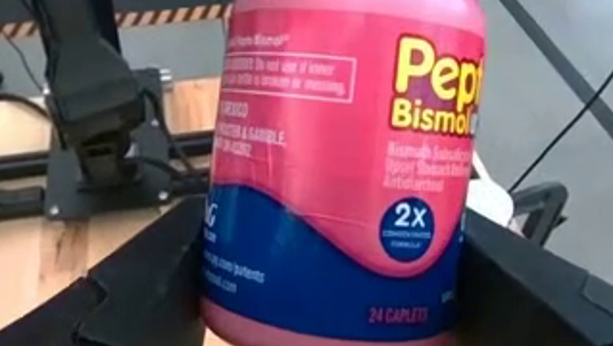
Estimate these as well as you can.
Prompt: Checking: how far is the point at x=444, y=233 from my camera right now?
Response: about 89 millimeters

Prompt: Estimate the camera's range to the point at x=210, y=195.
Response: about 94 millimeters

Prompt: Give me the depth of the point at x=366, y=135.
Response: about 83 millimeters

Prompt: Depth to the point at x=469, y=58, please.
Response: about 88 millimeters

